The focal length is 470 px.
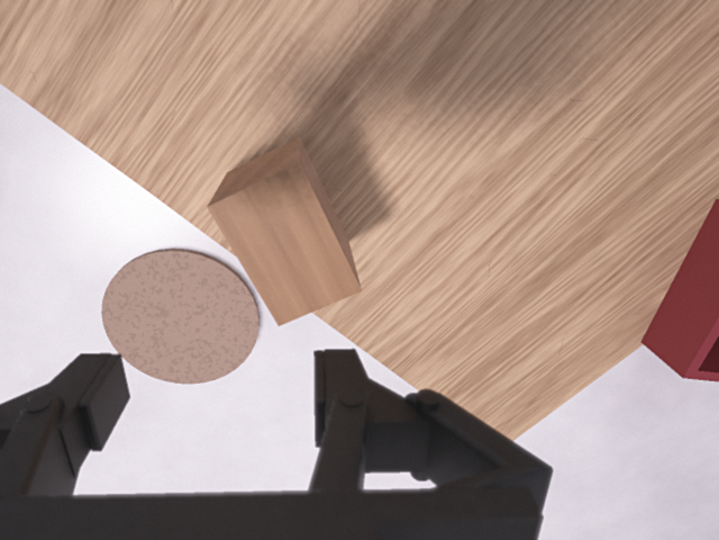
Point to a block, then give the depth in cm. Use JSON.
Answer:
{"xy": [285, 233], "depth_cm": 19.0}

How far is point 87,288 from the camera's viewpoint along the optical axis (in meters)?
0.251

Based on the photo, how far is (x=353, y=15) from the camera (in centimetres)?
21.1

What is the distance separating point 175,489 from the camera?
32.5 cm

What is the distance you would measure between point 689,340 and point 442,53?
0.210m

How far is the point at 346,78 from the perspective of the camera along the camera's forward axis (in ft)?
0.728

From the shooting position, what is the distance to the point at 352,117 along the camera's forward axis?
0.230 m

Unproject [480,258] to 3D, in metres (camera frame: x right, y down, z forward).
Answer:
(0.068, -0.007, 0.272)

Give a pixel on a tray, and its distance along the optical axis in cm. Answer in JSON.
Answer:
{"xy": [717, 293], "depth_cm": 26.6}

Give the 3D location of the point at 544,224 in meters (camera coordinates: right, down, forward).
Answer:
(0.101, -0.025, 0.268)

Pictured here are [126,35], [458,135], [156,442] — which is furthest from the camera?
[156,442]

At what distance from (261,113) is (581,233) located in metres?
0.187

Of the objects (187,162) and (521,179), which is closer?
(187,162)

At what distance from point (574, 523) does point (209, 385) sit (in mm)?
308

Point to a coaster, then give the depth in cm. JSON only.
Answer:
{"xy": [180, 316], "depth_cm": 26.1}

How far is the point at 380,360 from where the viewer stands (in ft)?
0.968

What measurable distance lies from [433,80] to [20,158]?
0.206m

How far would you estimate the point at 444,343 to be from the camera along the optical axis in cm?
29.5

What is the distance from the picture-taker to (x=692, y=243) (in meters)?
0.284
